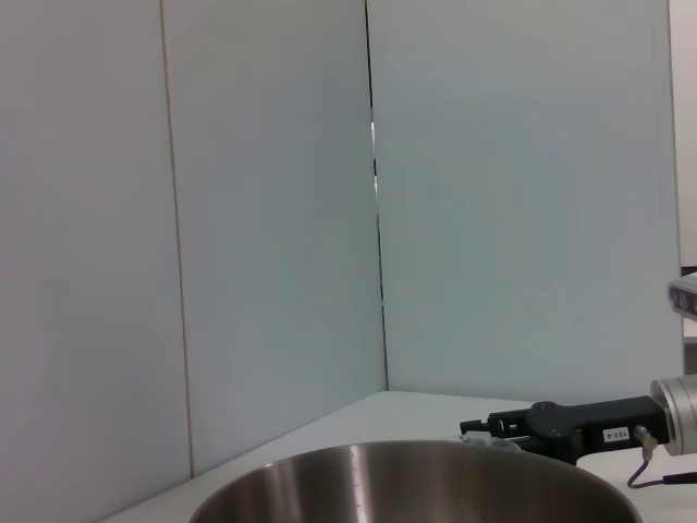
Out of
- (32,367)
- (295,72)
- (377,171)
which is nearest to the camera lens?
(32,367)

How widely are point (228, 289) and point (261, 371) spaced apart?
109mm

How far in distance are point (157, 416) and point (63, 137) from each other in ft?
0.86

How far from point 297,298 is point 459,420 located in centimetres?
24.6

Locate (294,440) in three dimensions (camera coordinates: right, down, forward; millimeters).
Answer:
(-53, 201, 758)

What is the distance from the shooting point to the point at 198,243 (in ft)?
2.22

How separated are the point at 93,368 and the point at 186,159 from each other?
22.5cm

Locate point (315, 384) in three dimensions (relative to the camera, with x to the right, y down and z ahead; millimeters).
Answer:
(-33, 153, 844)

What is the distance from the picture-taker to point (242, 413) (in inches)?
28.53

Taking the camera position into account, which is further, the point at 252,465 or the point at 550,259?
the point at 550,259

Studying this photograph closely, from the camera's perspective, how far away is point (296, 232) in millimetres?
822

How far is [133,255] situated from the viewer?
0.61 meters

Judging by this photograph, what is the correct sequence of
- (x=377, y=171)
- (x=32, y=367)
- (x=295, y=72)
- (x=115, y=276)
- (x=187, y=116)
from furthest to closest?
(x=377, y=171) > (x=295, y=72) > (x=187, y=116) > (x=115, y=276) > (x=32, y=367)

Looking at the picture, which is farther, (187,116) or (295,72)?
(295,72)

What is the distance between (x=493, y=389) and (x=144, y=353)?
49.9 centimetres

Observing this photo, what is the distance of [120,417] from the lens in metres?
0.59

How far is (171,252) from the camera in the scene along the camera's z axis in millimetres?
646

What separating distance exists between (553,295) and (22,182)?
0.63 metres

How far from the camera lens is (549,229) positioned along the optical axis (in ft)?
2.82

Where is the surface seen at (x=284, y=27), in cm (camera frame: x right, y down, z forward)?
(-6.9, -29.0, 81.7)

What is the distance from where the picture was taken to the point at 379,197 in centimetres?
99.4

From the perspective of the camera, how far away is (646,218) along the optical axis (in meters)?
0.80

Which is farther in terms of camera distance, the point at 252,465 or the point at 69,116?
the point at 252,465
